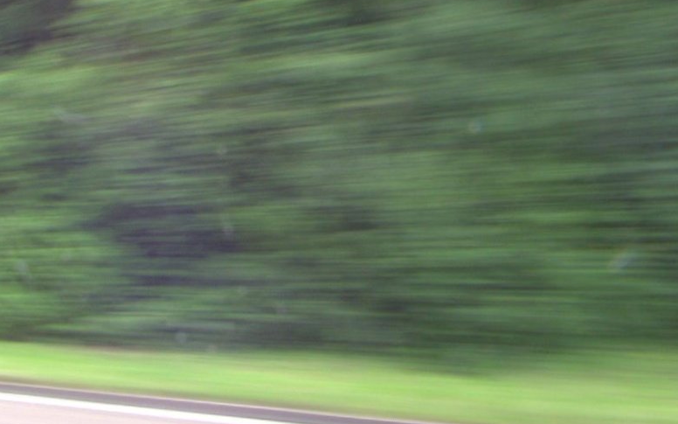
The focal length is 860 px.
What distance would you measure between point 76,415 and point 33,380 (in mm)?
1921

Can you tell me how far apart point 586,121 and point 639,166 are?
75cm

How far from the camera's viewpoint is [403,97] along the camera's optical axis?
12.1 m

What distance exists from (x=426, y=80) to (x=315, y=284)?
2.83 metres

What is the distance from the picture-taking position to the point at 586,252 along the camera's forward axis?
414 inches

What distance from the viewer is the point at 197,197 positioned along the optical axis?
1115 cm

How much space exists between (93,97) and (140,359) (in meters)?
3.93

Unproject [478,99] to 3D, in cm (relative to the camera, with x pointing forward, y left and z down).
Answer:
(1187, -172, -139)

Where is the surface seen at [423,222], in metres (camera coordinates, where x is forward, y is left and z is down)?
(10.48, -0.93, 0.12)

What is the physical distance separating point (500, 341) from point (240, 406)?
333cm

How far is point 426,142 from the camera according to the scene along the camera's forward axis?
450 inches

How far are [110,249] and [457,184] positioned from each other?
15.7 feet

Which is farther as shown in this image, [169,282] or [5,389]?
[169,282]

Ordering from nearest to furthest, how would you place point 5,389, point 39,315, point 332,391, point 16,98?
point 332,391, point 5,389, point 39,315, point 16,98

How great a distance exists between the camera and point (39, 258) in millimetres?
12278

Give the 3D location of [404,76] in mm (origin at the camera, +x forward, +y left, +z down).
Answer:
(11399, -769, -1643)

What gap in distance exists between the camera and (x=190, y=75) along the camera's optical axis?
12451 millimetres

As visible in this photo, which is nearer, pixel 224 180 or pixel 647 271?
pixel 647 271

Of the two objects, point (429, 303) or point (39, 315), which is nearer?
point (429, 303)

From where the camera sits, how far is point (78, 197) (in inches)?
499

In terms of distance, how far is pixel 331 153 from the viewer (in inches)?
448

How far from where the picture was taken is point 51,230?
12.5 m

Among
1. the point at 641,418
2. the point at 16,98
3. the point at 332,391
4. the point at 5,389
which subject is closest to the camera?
the point at 641,418
